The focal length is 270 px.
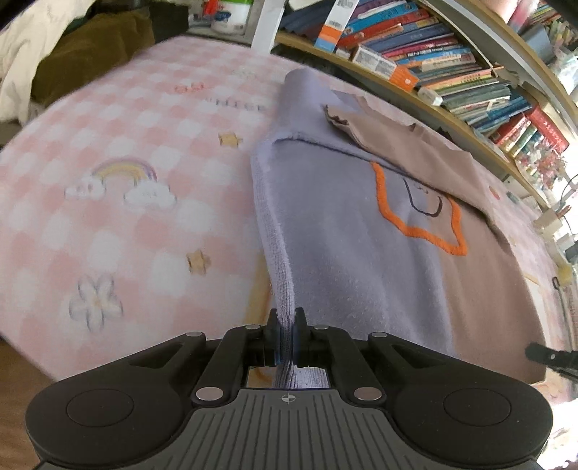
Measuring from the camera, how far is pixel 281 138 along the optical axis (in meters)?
0.259

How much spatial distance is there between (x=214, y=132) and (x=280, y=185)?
9.8 cm

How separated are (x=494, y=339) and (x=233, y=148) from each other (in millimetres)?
308

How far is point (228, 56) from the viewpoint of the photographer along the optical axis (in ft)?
1.237

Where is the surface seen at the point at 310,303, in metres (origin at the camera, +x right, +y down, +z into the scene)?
(0.013, 0.033, 0.166)

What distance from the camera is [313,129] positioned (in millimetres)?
286

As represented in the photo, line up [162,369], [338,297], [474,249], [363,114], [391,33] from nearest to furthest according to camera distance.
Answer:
[162,369] → [338,297] → [474,249] → [363,114] → [391,33]

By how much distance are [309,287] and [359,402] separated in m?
0.116

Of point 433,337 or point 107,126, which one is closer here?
point 433,337

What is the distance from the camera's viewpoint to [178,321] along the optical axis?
0.493 ft

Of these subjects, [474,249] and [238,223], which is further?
[474,249]

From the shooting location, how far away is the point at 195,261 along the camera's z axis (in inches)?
6.85

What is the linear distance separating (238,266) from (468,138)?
2.009 feet

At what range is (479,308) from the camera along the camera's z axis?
0.204m

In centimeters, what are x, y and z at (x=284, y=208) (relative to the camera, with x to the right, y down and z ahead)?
(-0.4, -3.3, 20.8)

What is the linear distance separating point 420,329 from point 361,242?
0.081 metres

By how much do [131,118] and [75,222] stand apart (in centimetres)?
13.9

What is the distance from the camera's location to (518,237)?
0.389 metres

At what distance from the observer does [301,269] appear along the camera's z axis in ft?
0.586

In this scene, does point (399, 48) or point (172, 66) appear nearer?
point (172, 66)

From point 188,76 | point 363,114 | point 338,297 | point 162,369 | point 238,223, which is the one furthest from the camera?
point 363,114

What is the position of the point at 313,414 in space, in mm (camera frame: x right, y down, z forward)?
(5, 37, 53)

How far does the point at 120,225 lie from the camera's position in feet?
0.550
